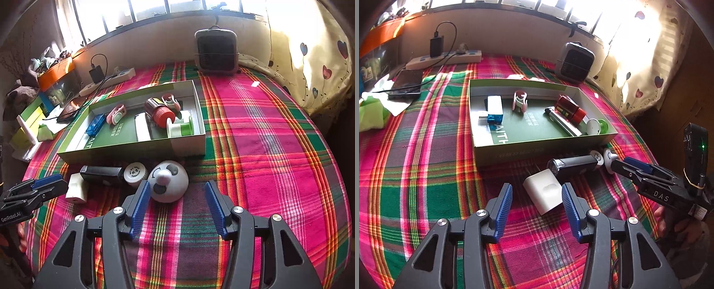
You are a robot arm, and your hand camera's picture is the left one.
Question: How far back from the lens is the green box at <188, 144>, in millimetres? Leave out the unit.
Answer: 148

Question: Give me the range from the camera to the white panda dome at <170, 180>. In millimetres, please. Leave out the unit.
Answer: 128

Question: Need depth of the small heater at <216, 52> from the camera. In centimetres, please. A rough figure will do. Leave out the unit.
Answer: 27

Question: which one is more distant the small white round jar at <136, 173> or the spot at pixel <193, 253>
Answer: small white round jar at <136, 173>

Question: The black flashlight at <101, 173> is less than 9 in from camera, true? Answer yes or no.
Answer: Yes.

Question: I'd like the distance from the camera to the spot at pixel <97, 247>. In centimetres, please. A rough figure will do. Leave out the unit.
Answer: 10

